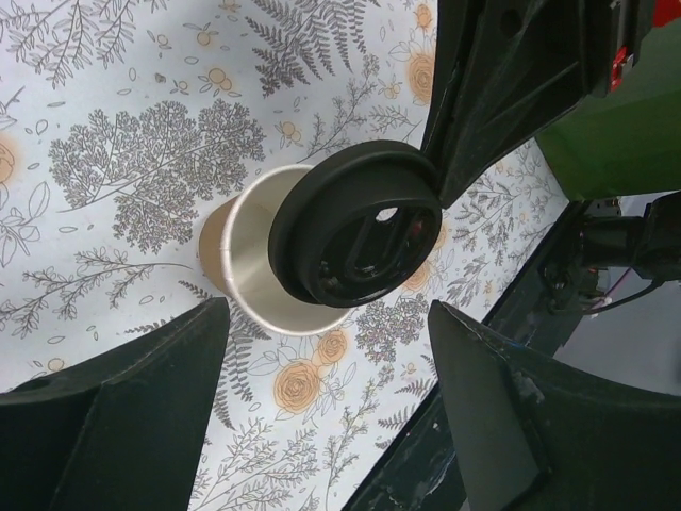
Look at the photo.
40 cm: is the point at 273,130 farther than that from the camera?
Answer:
No
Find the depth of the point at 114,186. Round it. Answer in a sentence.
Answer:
It's 25 cm away.
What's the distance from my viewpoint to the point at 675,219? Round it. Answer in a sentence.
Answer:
It's roughly 42 cm from the lens.
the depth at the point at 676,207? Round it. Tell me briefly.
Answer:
Somewhere near 43 cm.
